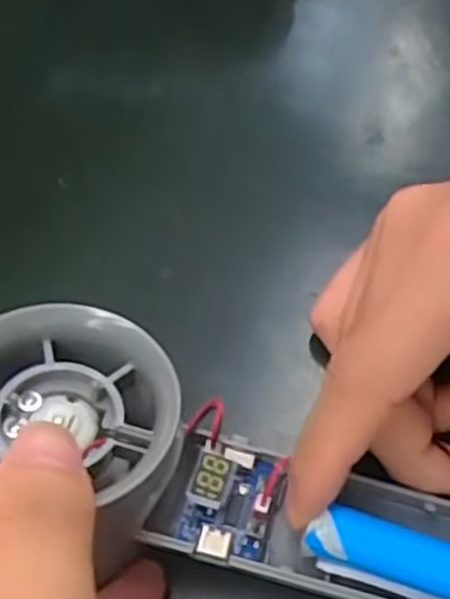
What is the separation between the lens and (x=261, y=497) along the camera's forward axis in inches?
8.02

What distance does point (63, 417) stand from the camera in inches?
7.87

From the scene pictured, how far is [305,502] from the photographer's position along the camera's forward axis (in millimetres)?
195

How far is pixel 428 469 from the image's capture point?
0.215 m

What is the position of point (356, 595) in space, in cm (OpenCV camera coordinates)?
(3.3, 7.5, 19.4)

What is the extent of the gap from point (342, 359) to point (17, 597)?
0.299ft

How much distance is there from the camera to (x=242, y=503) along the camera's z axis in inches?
8.20

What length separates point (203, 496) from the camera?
198 mm

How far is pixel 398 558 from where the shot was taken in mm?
196

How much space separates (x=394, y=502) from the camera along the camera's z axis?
0.706ft

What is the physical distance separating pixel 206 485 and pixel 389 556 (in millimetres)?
50

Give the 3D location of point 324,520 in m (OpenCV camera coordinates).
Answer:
(0.025, 0.056, 0.196)

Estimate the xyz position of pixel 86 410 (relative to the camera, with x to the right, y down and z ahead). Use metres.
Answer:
(-0.035, 0.028, 0.204)

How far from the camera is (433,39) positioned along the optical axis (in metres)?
0.322

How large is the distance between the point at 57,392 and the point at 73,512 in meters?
0.051
